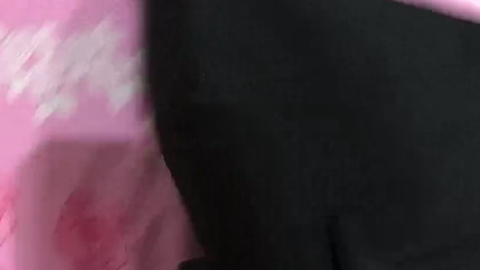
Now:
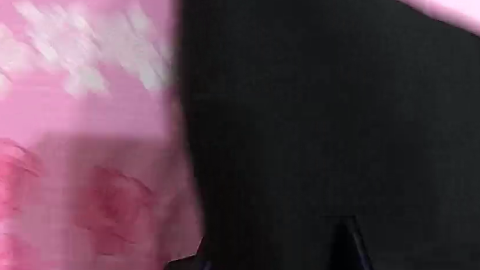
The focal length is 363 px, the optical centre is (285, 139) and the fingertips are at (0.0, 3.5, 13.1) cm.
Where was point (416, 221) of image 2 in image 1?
[413, 216]
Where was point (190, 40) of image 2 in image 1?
[158, 49]
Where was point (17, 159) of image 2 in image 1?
out of view
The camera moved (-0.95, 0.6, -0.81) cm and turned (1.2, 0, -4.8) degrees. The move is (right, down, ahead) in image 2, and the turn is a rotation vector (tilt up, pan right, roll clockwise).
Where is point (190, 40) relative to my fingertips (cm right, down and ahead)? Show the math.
Match in image 1: (158, 49)
Lens distortion: too large to triangulate
Depth by eye ≈ 17.1 cm
Right of the camera ≈ -4.7 cm
Down from the camera ≈ -4.9 cm
From the fingertips = (right, down, depth) - fingertips = (-4.7, -4.9, 17.1) - (0.0, 3.5, 13.1) = (-4.7, -8.4, 4.0) cm
Between the fingers? no
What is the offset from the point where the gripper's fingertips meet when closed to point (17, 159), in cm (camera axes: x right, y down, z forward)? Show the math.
Match in image 1: out of view, so can't triangulate
Depth by eye ≈ 13.3 cm
Right of the camera ≈ -12.3 cm
Down from the camera ≈ 0.9 cm
From the fingertips = (right, down, depth) - fingertips = (-12.3, 0.9, 13.3) - (0.0, 3.5, 13.1) = (-12.3, -2.6, 0.2) cm
Between the fingers? no
